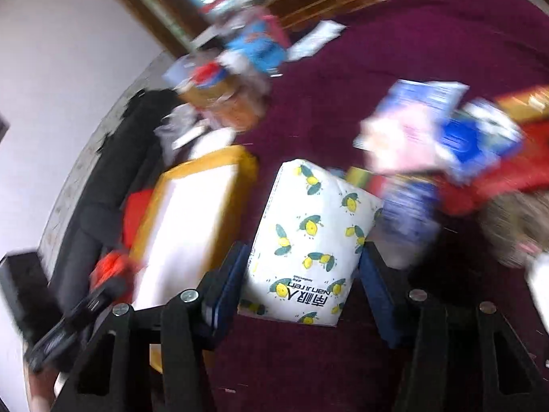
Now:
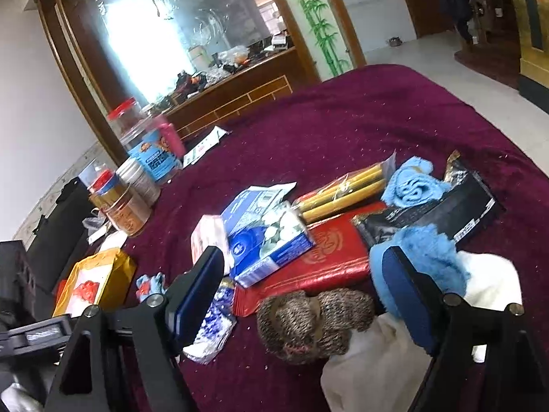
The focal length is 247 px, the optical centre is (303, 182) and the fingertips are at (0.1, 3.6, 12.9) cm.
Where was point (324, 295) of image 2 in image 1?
out of view
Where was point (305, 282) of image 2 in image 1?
[520, 182]
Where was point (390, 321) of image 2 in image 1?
out of view
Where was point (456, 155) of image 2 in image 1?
out of view
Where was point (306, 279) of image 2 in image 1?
[521, 180]
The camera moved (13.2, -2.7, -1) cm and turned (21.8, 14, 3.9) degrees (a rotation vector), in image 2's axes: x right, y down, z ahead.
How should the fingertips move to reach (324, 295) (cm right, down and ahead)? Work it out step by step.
Match in image 1: out of view, so can't triangulate
Depth ≈ 14.8 cm
Right of the camera ≈ 1.4 cm
Down from the camera ≈ 7.3 cm
Offset = (right, down, depth) − fingertips = (1.4, 7.3, 14.8) − (0.1, 3.6, 12.9) = (1.3, 3.7, 1.9) cm
If I closed now, would that point be between the fingertips? no
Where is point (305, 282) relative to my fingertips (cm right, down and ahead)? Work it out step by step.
Match in image 1: (520, 182)
Lens distortion: too large to triangulate
Depth ≈ 17.8 cm
Right of the camera ≈ 0.1 cm
Down from the camera ≈ 7.7 cm
Offset = (right, down, depth) − fingertips = (0.1, 7.7, 17.8) − (0.1, 3.6, 12.9) = (0.0, 4.1, 4.9) cm
If I closed now, would that point be between the fingertips? no
